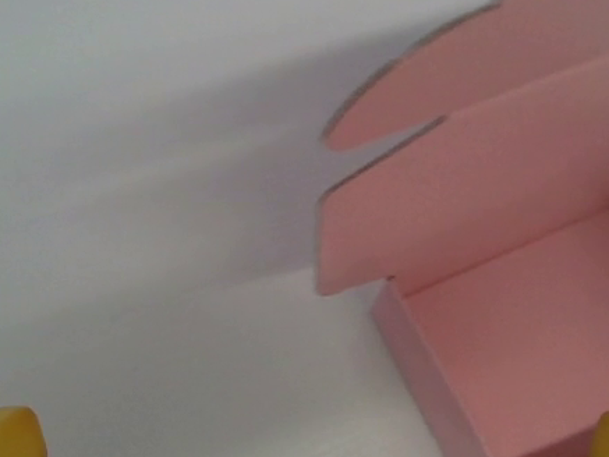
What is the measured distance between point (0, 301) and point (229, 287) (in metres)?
0.104

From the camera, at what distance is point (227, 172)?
28.3 centimetres

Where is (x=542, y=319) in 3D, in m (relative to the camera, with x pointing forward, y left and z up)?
(0.260, -0.115, -0.044)

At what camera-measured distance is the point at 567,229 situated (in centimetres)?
27.9

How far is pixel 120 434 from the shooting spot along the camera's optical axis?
0.756ft

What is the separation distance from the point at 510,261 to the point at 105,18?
0.863 ft

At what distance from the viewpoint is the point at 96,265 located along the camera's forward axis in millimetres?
259

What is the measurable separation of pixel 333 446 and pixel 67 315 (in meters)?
0.133

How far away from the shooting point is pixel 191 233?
26.8cm

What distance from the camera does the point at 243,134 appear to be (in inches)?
11.52

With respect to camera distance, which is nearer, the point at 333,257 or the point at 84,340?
the point at 333,257

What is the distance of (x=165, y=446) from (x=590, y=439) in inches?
7.35

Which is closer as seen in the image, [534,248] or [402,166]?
[402,166]

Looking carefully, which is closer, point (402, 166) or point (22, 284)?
point (402, 166)

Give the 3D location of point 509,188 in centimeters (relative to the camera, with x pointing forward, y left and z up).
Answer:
(19.3, -7.3, 1.4)

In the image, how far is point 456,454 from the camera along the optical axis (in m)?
0.220

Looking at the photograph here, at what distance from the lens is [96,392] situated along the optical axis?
9.31 inches
